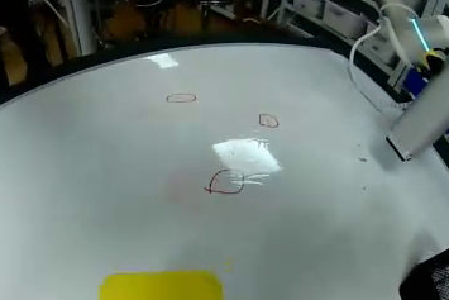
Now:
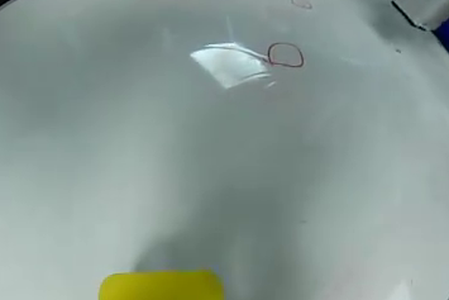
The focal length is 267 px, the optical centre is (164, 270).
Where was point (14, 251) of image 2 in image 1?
out of view
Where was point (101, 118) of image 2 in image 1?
[69, 228]
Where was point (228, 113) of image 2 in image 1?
[157, 238]
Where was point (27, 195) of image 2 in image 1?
[10, 272]
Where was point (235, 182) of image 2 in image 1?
hidden
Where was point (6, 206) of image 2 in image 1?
out of view
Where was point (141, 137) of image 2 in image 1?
[90, 249]
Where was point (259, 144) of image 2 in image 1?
[174, 266]
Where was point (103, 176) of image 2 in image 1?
[59, 273]
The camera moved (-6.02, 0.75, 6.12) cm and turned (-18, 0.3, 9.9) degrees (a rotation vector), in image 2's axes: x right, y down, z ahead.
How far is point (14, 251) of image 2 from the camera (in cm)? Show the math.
Same point in image 1: out of view, so can't triangulate
Estimated depth: about 15.7 cm
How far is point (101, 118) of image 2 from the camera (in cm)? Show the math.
Same point in image 1: (69, 228)
Lens distortion: too large to triangulate
Estimated depth: about 15.4 cm
